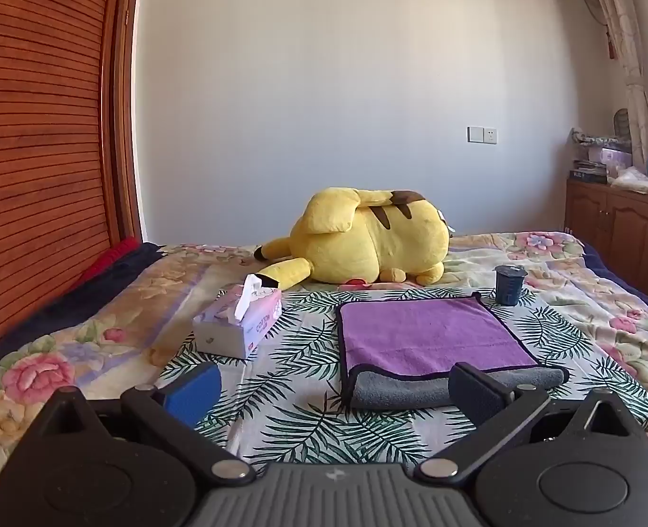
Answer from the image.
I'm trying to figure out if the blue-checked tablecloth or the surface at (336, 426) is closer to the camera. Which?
not visible

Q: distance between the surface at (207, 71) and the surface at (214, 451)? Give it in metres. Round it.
2.0

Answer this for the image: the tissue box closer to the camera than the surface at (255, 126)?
yes

